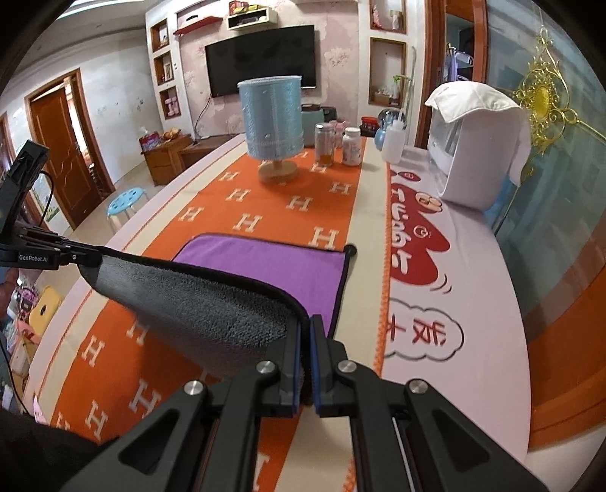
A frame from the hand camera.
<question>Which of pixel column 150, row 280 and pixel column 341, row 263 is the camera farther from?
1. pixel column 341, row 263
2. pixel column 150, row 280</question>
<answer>1.</answer>
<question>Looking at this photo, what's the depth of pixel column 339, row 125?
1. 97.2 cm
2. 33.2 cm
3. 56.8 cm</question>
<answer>3.</answer>
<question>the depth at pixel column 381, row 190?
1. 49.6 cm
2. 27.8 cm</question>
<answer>1.</answer>
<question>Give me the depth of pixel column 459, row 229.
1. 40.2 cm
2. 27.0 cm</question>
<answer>1.</answer>
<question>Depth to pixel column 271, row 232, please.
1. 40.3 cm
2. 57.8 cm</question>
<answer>1.</answer>
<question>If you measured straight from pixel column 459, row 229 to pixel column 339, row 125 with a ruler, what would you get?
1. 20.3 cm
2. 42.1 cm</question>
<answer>2.</answer>
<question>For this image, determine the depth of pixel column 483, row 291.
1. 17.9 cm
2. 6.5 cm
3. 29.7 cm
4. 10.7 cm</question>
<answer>3.</answer>
